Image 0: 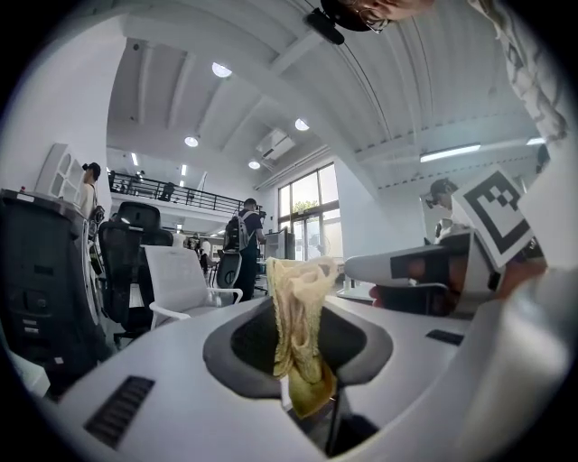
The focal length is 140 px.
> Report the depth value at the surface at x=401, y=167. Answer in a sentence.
From the viewpoint of this photo, the surface at x=401, y=167 is 2.35 m away.
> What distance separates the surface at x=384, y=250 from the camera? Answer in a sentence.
The distance between the lens and the surface at x=384, y=250 is 3.34 m.
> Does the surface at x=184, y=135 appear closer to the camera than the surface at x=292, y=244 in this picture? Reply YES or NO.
NO.
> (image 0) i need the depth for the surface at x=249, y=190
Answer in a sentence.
The depth of the surface at x=249, y=190 is 6.97 m.
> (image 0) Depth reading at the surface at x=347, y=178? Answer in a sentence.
The distance between the lens and the surface at x=347, y=178 is 4.25 m.
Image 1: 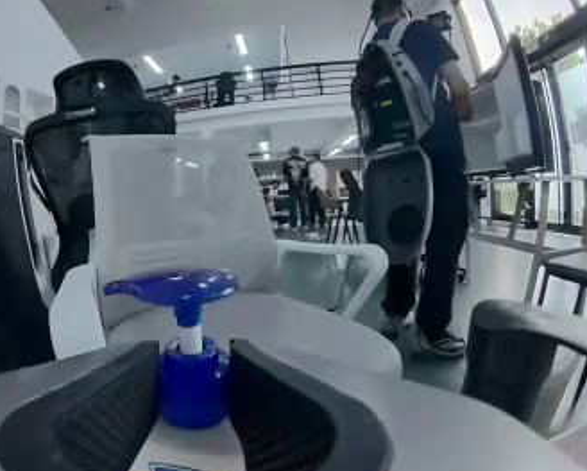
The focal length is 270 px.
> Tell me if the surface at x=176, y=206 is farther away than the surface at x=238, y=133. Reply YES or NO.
NO.
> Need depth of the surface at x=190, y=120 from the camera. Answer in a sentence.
Seen from the camera, the surface at x=190, y=120 lies at a depth of 4.96 m.
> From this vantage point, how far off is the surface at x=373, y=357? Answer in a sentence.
The depth of the surface at x=373, y=357 is 0.47 m.
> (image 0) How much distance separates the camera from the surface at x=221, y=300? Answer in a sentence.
The scene depth at the surface at x=221, y=300 is 2.47 m.
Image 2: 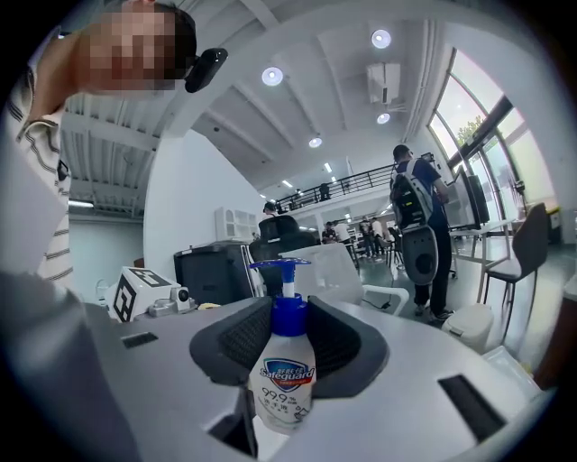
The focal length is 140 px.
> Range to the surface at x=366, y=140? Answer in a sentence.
The picture puts the surface at x=366, y=140 at a depth of 4.77 m.
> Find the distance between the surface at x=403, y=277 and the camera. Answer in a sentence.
By my estimate, the surface at x=403, y=277 is 2.15 m from the camera.
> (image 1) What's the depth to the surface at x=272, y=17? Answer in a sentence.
From the lens, the surface at x=272, y=17 is about 4.94 m away.
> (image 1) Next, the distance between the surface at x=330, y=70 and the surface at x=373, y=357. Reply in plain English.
Straight-line distance, the surface at x=330, y=70 to the surface at x=373, y=357: 6.13 m.
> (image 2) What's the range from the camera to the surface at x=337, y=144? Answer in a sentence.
The distance from the camera to the surface at x=337, y=144 is 5.26 m.
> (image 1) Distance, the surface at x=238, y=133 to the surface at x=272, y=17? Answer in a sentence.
Between the surface at x=238, y=133 and the surface at x=272, y=17, the distance is 2.72 m.
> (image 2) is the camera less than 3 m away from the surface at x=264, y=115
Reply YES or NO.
NO.
